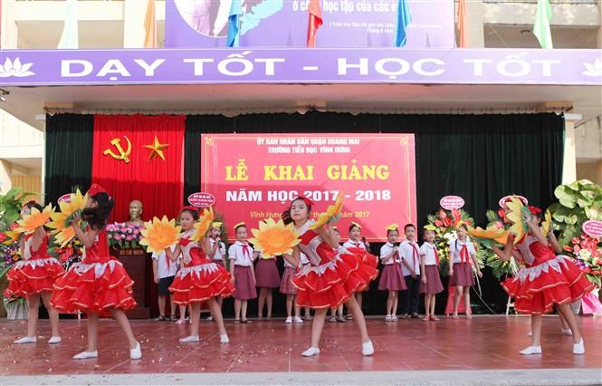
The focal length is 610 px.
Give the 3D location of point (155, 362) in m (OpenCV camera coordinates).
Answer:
(-1.32, 1.54, 5.53)

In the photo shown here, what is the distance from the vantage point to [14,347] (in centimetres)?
681

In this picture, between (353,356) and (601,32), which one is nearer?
(353,356)

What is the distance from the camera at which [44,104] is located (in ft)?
37.3

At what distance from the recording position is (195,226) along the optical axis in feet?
21.9

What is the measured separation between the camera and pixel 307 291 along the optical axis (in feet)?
19.5

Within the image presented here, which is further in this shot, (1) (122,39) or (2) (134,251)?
(1) (122,39)

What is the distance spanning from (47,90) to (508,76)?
7742mm

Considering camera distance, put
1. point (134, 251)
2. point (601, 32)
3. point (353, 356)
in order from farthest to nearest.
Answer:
point (601, 32) → point (134, 251) → point (353, 356)

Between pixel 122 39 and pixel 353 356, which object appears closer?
pixel 353 356

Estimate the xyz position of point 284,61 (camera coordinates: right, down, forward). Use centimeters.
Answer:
(-26, -214, 991)

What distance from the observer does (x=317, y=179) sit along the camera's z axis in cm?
1112

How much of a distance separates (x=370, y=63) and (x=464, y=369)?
608 cm

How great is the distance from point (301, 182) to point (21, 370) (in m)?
6.58

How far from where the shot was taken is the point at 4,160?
18047mm

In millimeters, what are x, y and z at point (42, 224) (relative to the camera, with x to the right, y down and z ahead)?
(-2808, 339, 6625)

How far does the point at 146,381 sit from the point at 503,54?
317 inches

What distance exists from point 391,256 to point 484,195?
8.05 feet

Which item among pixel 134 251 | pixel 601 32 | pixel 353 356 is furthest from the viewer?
pixel 601 32

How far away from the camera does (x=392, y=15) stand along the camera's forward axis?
1200 cm

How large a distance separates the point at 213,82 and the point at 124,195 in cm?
286

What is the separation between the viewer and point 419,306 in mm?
11172

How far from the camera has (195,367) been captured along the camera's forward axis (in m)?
5.27
